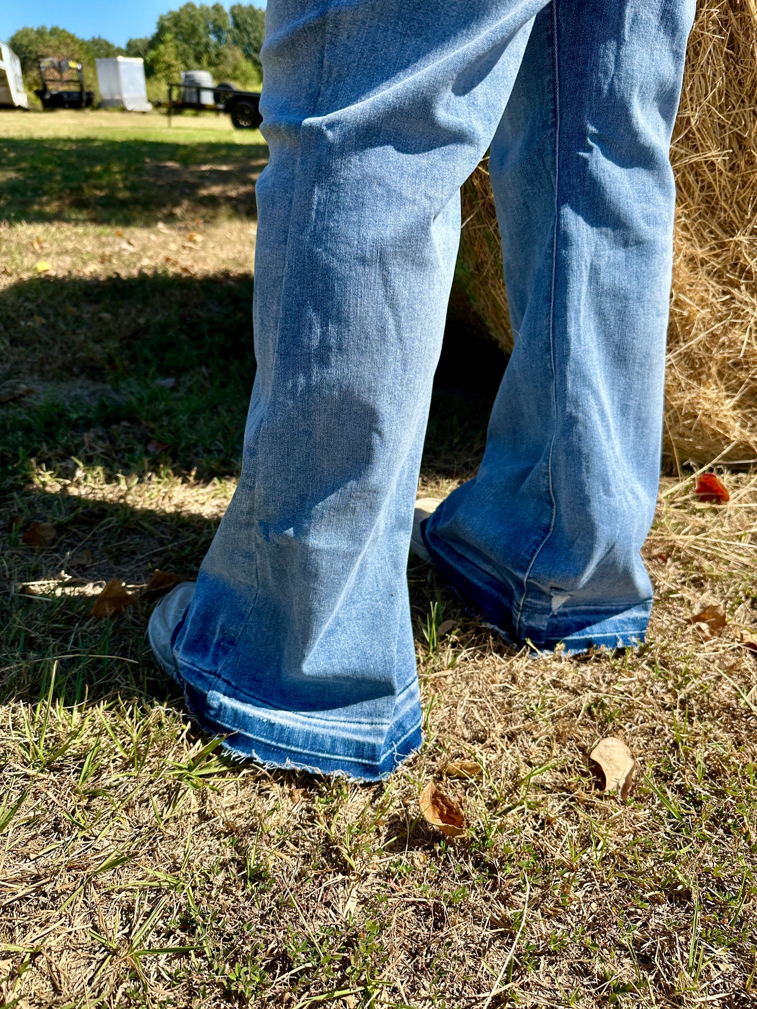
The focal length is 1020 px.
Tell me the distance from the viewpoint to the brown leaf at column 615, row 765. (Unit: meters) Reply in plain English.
In camera coordinates, the brown leaf at column 615, row 765 has a depth of 0.729 meters.
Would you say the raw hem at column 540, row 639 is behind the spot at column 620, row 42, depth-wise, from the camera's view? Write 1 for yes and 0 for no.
1
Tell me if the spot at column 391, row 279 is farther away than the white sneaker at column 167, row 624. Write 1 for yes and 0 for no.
0
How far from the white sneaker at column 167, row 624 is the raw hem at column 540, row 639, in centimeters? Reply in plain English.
The actual distance between the raw hem at column 540, row 639 and the white sneaker at column 167, row 624 is close to 29.3 centimeters.
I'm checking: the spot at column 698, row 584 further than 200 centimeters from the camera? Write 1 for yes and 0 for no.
0
